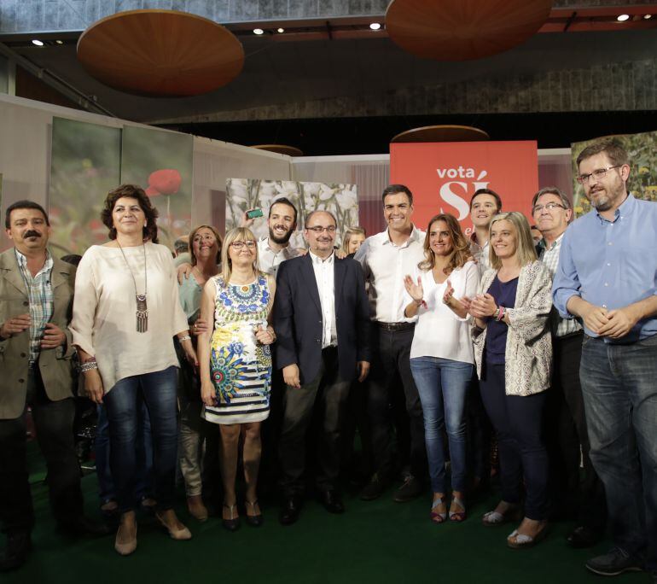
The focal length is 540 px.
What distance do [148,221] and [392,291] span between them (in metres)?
1.44

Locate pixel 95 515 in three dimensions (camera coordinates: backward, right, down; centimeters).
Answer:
(-309, -132, 127)

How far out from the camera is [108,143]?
20.6 ft

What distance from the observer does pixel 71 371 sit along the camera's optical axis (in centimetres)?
267

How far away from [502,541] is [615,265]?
1465 mm

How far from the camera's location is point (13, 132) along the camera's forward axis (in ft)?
18.2

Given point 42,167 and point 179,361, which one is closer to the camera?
point 179,361

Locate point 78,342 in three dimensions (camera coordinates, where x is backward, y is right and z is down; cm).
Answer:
(-251, -115, 23)

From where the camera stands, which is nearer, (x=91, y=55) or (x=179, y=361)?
(x=179, y=361)

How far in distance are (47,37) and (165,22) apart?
3580 mm

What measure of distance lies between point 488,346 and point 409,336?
563 millimetres

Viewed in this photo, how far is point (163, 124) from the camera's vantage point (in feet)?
39.4

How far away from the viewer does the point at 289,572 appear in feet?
7.93

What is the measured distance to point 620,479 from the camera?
2240mm

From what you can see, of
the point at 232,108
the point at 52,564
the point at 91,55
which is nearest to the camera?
the point at 52,564

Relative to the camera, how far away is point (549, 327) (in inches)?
107

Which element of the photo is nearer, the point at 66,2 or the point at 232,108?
the point at 66,2

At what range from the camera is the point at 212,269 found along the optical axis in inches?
136

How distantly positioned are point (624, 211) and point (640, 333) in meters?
0.49

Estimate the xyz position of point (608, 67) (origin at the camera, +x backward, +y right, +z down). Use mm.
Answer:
(-10734, 5549, -4434)

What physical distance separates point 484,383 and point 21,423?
2.23 m

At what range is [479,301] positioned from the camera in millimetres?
2566

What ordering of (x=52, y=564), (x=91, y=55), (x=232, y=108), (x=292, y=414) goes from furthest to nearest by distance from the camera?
(x=232, y=108)
(x=91, y=55)
(x=292, y=414)
(x=52, y=564)
